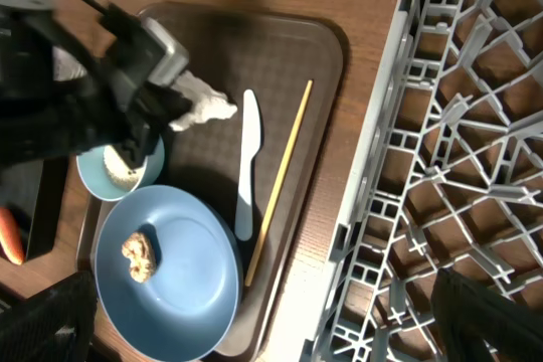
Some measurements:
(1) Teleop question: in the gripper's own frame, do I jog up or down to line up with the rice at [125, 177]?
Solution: down
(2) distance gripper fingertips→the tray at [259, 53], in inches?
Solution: 13.0 in
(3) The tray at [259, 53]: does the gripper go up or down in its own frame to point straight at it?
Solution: up
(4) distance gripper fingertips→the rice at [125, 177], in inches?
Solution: 14.8 in
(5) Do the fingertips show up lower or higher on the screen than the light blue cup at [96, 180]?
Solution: lower
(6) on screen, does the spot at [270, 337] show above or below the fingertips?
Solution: below
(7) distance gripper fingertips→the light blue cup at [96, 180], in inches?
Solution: 15.4 in
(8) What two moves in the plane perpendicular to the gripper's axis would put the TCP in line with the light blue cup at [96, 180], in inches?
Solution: left: 8.7 in, then down: 4.1 in
